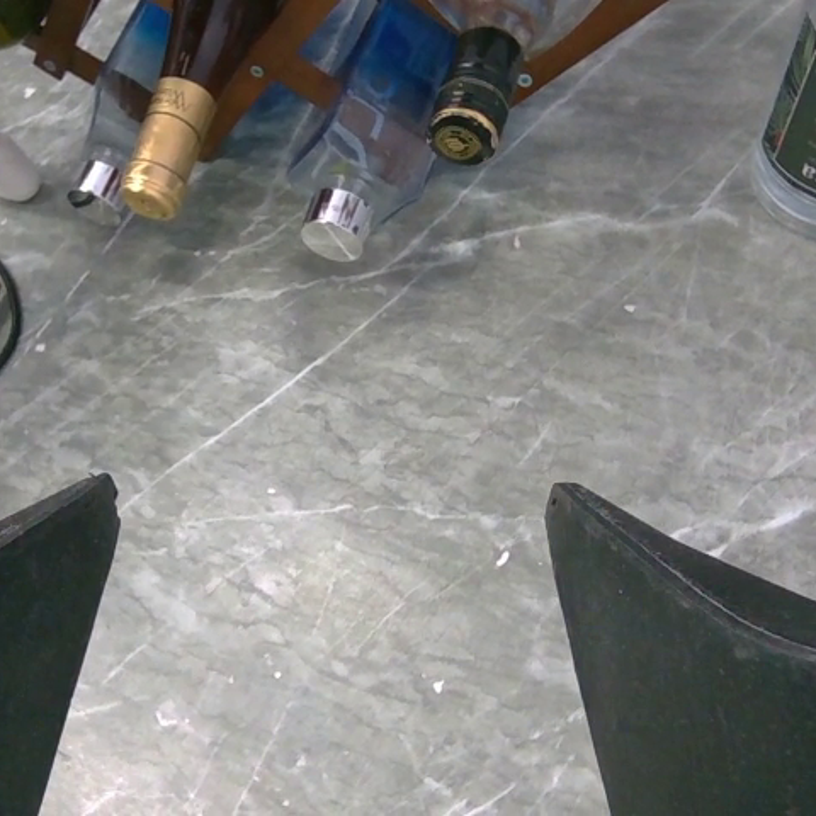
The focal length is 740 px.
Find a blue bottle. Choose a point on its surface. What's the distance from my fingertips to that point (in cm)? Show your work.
Where the fingertips would meet: pixel (328, 497), depth: about 14.9 cm
Blue bottle: pixel (361, 169), depth: about 36.9 cm
Ahead = object depth - fingertip depth = 36.9 - 14.9 = 22.0 cm
Right of the fingertips: about 0.8 cm
Down from the fingertips: about -13.7 cm
Straight-line distance = sqrt(ahead^2 + right^2 + down^2) = sqrt(22.0^2 + 0.8^2 + (-13.7)^2) = 25.9 cm
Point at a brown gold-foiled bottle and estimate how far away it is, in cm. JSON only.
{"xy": [209, 46], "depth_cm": 36.0}
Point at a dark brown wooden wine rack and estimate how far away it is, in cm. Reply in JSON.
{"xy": [276, 63], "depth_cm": 41.4}
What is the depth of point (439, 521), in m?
0.38
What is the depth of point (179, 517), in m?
0.41
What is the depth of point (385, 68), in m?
0.38
